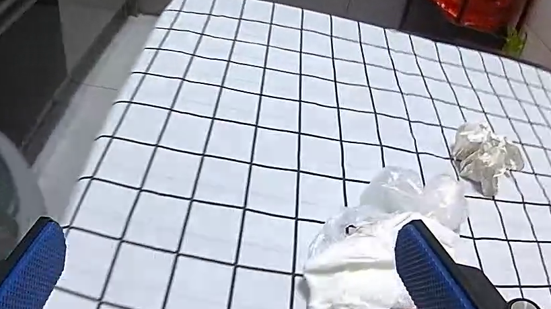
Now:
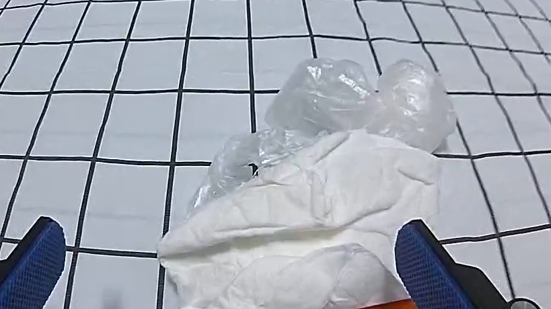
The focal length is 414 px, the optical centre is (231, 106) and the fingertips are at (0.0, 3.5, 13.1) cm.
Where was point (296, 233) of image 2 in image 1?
[383, 264]
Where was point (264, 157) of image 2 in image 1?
[359, 222]
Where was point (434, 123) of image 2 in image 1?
[456, 214]
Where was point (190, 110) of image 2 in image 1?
[305, 186]
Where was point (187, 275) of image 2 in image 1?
[318, 283]
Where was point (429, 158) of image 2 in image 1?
[452, 235]
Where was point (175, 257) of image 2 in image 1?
[312, 272]
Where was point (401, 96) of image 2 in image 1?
[440, 195]
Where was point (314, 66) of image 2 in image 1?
[393, 171]
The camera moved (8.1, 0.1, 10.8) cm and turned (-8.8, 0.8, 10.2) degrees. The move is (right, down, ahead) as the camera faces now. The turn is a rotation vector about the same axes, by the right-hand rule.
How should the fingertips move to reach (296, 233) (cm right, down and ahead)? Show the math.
Match in image 1: (383, 264)
Lens distortion: too large to triangulate
Estimated depth ≈ 13.3 cm
Right of the camera ≈ 2.2 cm
Down from the camera ≈ 4.3 cm
From the fingertips = (right, down, depth) - fingertips = (2.2, 4.3, 13.3) - (0.0, 3.5, 13.1) = (2.2, 0.8, 0.2) cm
Would the fingertips close on that exact spot? maybe
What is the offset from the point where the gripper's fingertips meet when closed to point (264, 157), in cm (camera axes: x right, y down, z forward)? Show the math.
Match in image 1: (359, 222)
Lens distortion: too large to triangulate
Estimated depth ≈ 17.0 cm
Right of the camera = (x - centre x) × depth / focal length = (264 - 231) × 17.0 / 414 = 1.4 cm
Down from the camera = (y - centre y) × depth / focal length = (157 - 106) × 17.0 / 414 = 2.1 cm
From the fingertips = (right, down, depth) - fingertips = (1.4, 2.1, 17.0) - (0.0, 3.5, 13.1) = (1.4, -1.4, 3.9) cm
Would the fingertips close on that exact spot? no
